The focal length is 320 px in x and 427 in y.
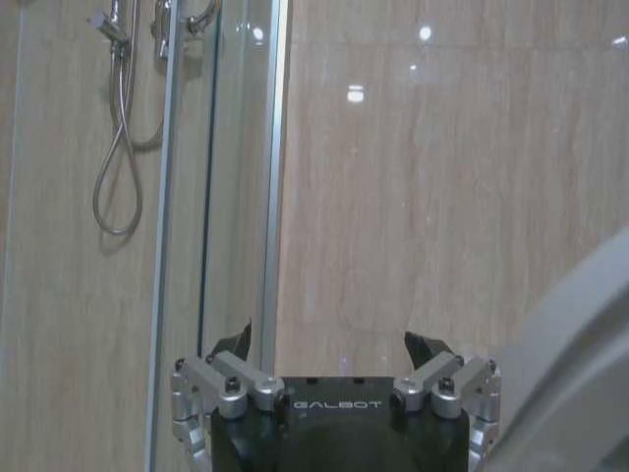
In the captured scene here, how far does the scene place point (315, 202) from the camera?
0.884m

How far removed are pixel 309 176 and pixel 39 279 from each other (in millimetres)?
830

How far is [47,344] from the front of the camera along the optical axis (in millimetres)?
927

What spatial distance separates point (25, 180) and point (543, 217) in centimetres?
148.1

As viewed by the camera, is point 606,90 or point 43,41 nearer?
point 606,90

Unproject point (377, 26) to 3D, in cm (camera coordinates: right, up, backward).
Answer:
(17.3, 45.2, -88.4)

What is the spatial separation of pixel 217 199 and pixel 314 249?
385mm

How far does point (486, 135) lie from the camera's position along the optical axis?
0.840 metres

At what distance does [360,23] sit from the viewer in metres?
0.890

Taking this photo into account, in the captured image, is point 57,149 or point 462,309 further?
point 57,149

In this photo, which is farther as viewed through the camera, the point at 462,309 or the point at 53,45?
the point at 53,45

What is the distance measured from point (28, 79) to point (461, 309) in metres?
1.385

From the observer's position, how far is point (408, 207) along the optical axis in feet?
2.803

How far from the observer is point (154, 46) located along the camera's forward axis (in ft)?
3.091

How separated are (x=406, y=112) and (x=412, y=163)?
0.108 meters

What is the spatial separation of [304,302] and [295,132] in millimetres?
358

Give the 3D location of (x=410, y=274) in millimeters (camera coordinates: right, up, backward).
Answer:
(249, -64, -840)

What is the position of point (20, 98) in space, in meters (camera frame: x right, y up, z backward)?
(-0.921, 0.337, -0.996)

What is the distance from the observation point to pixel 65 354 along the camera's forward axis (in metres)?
0.917

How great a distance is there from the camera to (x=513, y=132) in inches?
32.70

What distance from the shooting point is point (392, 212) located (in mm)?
858
